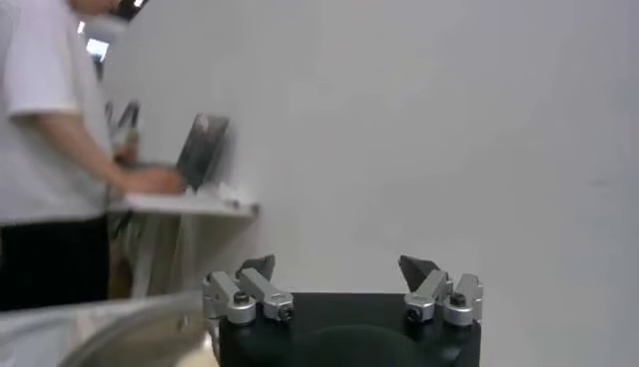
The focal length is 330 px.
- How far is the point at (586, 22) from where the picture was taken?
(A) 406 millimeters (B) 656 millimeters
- A
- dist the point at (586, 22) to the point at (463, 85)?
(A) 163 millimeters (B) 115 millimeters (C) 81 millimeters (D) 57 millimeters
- A
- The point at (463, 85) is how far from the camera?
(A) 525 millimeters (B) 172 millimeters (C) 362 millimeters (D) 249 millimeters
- A
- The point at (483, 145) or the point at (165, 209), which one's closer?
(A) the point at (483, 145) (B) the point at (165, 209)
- A
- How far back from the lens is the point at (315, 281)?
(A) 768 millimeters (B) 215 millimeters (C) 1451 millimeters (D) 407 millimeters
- A
